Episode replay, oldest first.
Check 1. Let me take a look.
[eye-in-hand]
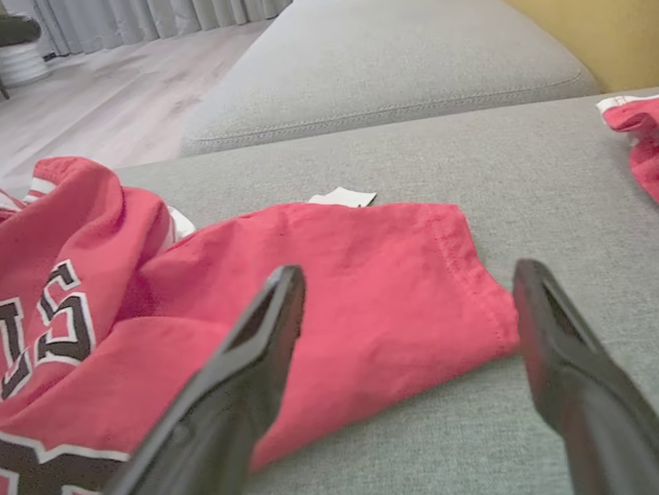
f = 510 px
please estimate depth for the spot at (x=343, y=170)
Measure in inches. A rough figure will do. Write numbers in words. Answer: fourteen inches
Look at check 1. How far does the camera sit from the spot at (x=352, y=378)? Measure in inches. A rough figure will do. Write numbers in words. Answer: seven inches
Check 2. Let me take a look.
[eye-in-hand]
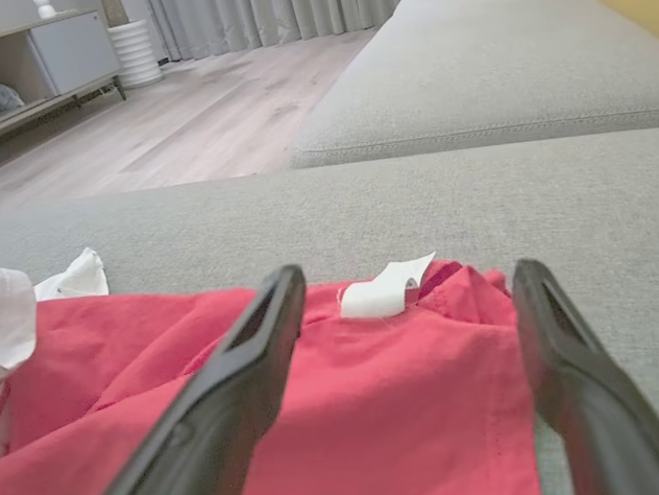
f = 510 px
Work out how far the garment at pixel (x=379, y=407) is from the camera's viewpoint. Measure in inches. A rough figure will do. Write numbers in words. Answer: seven inches
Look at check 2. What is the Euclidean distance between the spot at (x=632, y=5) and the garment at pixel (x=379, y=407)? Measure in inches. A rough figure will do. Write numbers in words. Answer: forty-three inches
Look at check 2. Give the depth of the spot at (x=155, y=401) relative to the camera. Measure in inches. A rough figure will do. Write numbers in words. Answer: seven inches
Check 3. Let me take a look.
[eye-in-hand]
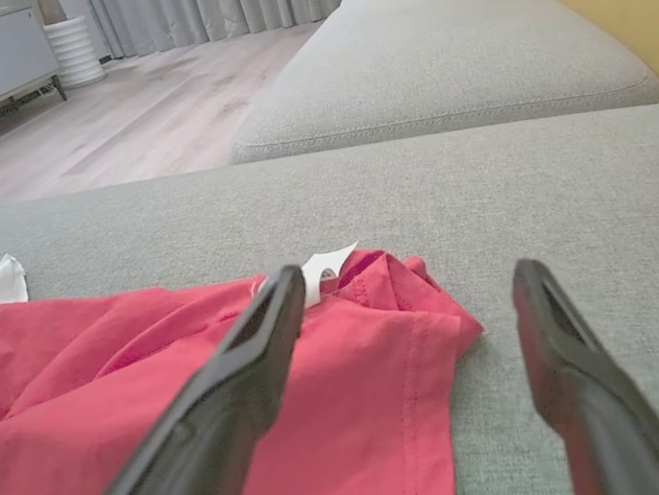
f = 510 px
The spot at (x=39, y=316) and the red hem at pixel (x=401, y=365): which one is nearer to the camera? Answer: the red hem at pixel (x=401, y=365)
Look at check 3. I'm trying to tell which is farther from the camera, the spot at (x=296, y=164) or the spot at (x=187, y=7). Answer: the spot at (x=187, y=7)
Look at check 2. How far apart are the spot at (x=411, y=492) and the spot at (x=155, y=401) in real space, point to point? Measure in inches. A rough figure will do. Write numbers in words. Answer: four inches
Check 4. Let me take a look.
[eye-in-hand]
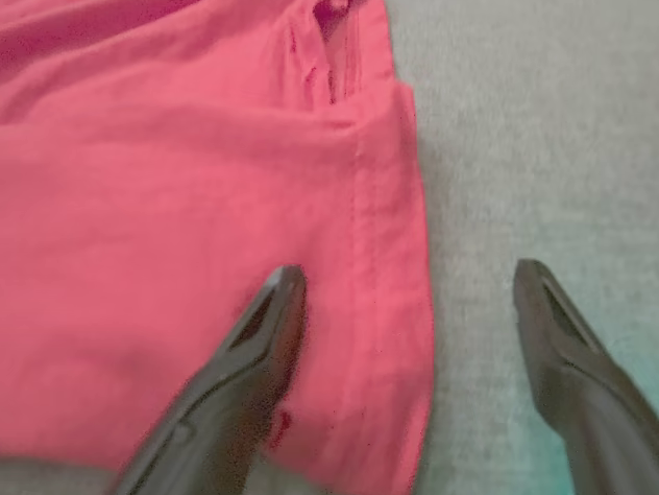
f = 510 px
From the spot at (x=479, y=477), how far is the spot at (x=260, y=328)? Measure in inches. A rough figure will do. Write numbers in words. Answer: two inches
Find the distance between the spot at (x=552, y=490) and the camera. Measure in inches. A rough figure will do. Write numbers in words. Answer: three inches
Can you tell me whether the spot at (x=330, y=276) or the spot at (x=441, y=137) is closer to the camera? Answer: the spot at (x=330, y=276)
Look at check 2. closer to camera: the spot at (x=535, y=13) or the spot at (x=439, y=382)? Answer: the spot at (x=439, y=382)
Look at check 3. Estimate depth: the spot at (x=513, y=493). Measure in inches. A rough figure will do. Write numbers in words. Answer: six inches
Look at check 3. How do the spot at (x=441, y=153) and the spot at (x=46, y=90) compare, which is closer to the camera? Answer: the spot at (x=441, y=153)
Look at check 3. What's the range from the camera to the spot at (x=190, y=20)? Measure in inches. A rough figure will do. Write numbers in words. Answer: one hundred forty-seven inches
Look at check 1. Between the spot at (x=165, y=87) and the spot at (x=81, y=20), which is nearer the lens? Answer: the spot at (x=165, y=87)
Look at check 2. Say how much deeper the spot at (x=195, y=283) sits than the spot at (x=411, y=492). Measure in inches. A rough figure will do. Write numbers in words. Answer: six inches
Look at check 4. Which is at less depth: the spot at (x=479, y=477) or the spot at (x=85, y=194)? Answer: the spot at (x=479, y=477)
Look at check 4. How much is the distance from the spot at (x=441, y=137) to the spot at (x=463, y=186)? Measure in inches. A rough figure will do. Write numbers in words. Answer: one inch
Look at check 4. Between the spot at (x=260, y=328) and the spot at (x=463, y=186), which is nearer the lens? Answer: the spot at (x=260, y=328)
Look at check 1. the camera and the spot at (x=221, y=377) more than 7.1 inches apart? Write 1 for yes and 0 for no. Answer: 0
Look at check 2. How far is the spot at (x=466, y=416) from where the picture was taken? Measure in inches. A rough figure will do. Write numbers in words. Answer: seven inches
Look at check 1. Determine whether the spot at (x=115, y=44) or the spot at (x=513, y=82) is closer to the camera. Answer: the spot at (x=513, y=82)
